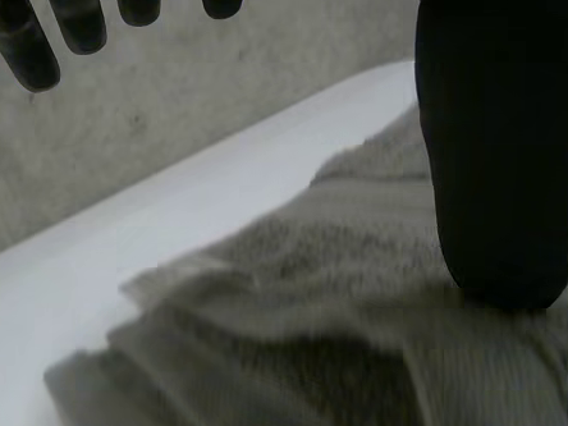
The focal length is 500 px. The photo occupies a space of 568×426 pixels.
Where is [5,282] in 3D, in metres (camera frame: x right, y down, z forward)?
(-0.277, 0.069, 0.477)

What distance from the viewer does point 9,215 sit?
0.565 metres

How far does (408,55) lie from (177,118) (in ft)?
1.706

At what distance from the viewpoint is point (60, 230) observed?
0.567 metres

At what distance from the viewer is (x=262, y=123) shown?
76.9cm

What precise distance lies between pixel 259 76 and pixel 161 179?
248 millimetres

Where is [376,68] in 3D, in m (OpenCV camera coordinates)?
(0.164, -0.259, 0.911)

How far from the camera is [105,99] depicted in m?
0.631

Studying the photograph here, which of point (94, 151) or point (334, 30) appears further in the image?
point (334, 30)

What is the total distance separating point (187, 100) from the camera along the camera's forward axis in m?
0.705

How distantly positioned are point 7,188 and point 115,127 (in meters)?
0.156

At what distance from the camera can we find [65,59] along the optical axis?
59.5 centimetres

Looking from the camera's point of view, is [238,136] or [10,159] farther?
[238,136]

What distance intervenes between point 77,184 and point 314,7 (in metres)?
0.494

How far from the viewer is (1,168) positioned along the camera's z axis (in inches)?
21.94

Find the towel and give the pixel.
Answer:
(316, 386)

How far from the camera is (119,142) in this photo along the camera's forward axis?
64.6cm

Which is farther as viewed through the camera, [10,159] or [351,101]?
[351,101]
